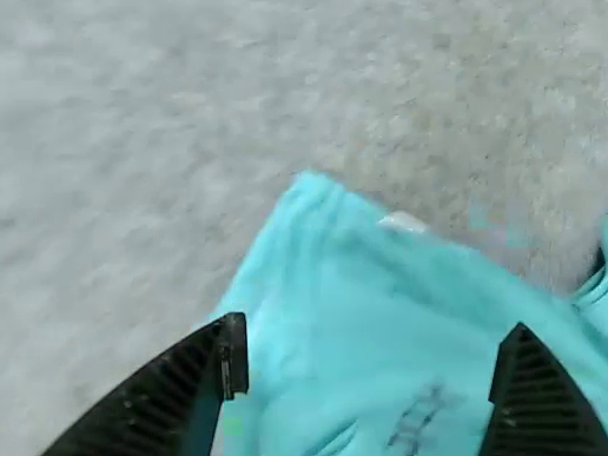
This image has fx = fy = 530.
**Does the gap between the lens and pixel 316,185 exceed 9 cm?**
Yes

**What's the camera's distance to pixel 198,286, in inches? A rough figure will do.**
I'd say 8 in.

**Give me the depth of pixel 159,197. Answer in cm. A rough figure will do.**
Its depth is about 21 cm.

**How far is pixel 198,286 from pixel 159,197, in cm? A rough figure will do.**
roughly 4 cm

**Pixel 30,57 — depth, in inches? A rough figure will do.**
Its depth is about 8 in.

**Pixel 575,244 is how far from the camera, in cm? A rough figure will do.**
Approximately 25 cm.

